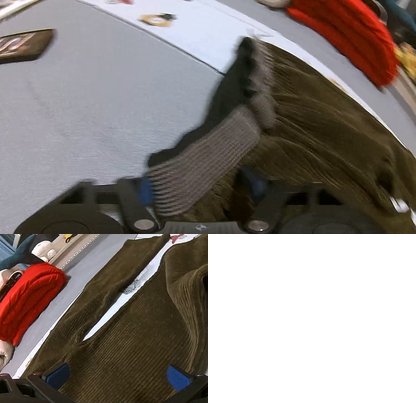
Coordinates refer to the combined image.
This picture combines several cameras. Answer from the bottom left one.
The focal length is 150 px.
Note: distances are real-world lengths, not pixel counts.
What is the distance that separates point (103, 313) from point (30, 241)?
81.8 cm

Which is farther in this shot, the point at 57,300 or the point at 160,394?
the point at 57,300

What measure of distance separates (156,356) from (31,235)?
1.004 meters

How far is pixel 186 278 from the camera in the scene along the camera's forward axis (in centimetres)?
17.2

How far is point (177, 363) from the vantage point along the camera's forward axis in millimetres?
188

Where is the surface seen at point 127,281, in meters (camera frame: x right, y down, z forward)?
(0.065, -0.103, 0.406)

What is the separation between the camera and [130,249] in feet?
1.803

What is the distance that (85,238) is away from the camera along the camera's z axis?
1.302 meters

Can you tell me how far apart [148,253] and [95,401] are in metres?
0.430

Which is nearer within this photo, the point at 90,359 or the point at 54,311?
the point at 90,359

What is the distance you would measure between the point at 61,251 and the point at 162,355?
53.86 inches

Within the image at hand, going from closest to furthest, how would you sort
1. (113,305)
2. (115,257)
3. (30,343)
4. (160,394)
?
(160,394)
(113,305)
(115,257)
(30,343)

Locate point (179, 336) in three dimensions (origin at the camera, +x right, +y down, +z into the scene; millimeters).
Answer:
(116, 27, 211)

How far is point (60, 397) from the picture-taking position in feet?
0.214

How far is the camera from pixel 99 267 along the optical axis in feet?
2.202

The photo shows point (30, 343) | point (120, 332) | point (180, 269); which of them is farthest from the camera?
point (30, 343)

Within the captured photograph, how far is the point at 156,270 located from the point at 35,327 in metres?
0.717

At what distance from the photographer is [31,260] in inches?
37.04

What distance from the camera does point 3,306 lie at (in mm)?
793

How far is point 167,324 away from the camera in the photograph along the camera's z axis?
0.242 metres

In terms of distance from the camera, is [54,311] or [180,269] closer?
[180,269]

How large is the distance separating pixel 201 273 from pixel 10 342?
3.698 feet

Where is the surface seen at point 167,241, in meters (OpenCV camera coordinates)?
(0.203, -0.263, 0.429)
